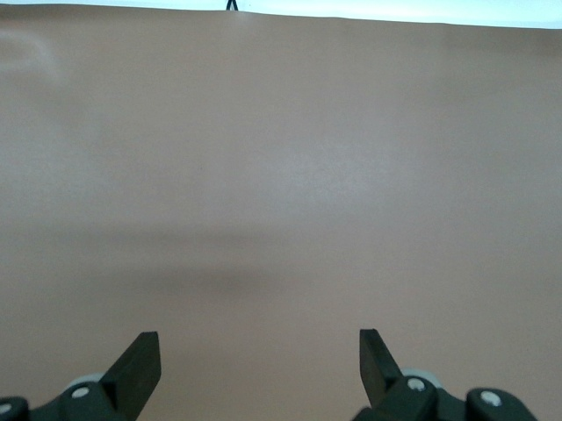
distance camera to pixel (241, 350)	25 inches
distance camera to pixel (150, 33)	24 inches
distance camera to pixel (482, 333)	25 inches
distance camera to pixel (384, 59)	24 inches
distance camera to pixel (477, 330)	25 inches
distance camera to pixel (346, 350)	25 inches
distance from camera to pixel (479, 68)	25 inches
